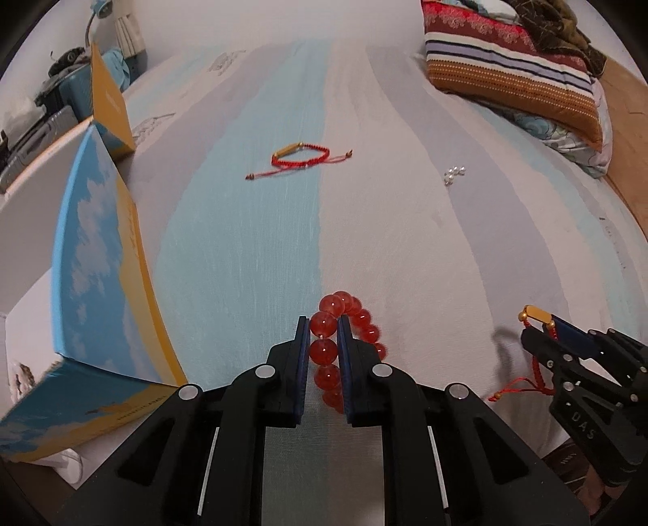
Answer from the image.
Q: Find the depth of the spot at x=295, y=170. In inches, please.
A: 10.2 in.
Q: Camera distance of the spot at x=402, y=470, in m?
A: 0.038 m.
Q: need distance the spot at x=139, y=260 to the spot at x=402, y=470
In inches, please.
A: 9.1 in.
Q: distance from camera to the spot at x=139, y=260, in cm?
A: 17.6 cm.
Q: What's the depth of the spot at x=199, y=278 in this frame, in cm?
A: 18.6 cm.
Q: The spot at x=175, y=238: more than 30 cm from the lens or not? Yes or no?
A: No.
